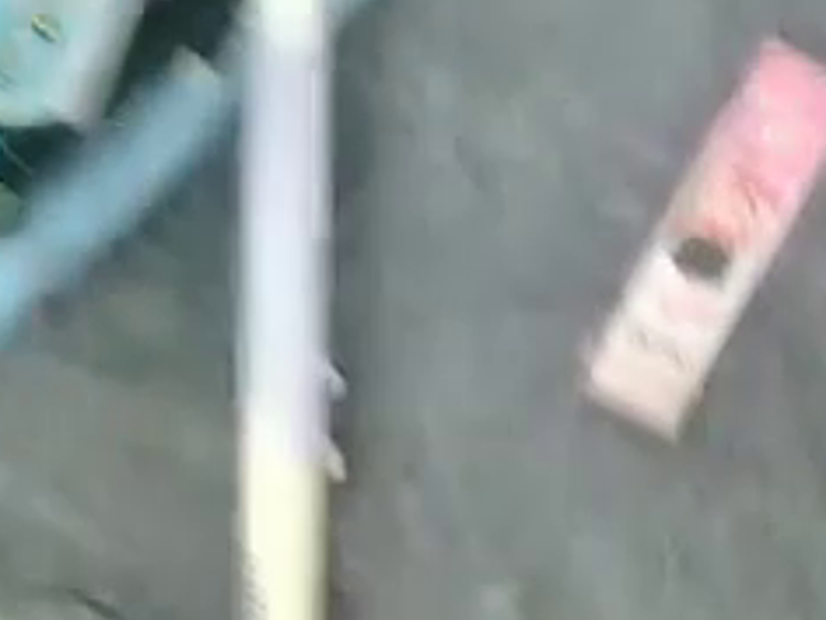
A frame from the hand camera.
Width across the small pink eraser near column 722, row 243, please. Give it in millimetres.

19

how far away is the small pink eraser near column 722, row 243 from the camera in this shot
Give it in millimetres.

244

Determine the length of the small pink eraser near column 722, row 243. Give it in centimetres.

6.2

